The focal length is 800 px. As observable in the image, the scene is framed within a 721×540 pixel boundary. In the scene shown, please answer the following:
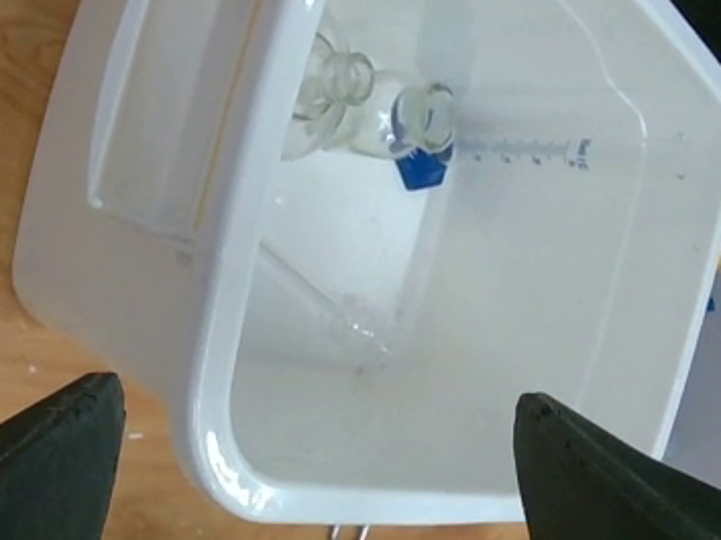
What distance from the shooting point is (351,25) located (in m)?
0.425

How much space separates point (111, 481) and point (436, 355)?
403 millimetres

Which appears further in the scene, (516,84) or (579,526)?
(516,84)

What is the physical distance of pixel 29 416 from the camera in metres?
0.115

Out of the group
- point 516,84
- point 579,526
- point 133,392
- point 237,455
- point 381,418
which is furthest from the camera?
point 381,418

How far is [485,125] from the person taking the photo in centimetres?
49.8

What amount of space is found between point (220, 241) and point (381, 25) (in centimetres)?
24.9

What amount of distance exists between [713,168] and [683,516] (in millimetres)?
397

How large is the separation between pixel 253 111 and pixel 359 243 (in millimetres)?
297

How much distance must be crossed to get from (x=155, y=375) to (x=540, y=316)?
11.84 inches

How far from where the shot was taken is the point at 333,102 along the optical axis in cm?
36.2

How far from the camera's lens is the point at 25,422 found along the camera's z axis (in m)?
0.112

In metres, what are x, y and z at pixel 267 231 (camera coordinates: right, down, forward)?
(-0.052, -0.021, 0.445)

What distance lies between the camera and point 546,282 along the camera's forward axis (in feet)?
1.619

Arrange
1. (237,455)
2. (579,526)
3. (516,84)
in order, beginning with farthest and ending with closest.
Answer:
(516,84) > (237,455) > (579,526)

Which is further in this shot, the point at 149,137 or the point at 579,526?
the point at 149,137

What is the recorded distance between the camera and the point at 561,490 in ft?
0.389

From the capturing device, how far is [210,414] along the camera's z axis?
0.209 meters

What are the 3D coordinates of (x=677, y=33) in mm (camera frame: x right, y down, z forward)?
(140, -105, 363)

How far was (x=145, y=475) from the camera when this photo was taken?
41.1 cm

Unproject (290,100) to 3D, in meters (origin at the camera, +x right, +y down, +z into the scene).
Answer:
(-0.019, -0.045, 0.212)

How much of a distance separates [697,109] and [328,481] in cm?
29.8

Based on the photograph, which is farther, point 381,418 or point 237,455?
point 381,418
